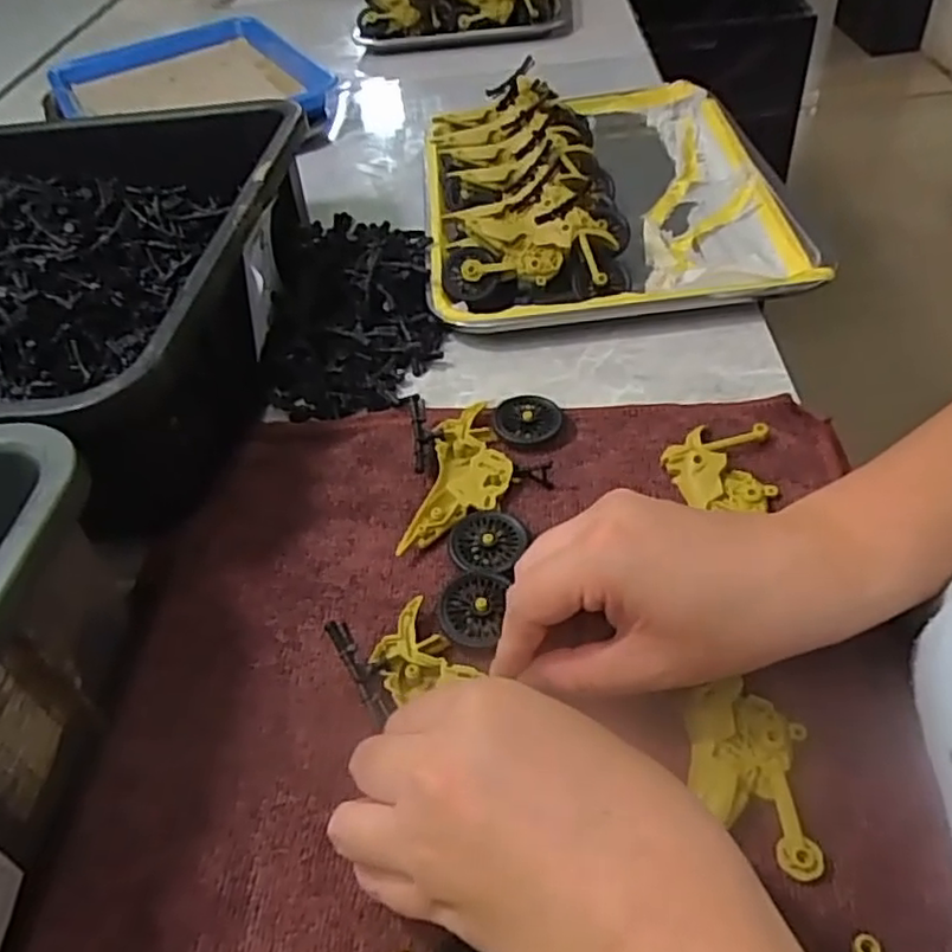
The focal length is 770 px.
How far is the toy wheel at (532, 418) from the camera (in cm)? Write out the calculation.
Endpoints: (492, 420), (564, 420)
True size ≈ 3.9 cm
Size in the image = 564 - 492 = 72 px
Depth = focal length · true size / size in the image = 770 · 3.9 / 72 = 41.7 cm
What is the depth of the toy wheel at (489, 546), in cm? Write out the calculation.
Endpoints: (447, 541), (530, 541)
True size ≈ 3.9 cm
Size in the image = 530 - 447 = 83 px
Depth = focal length · true size / size in the image = 770 · 3.9 / 83 = 36.2 cm
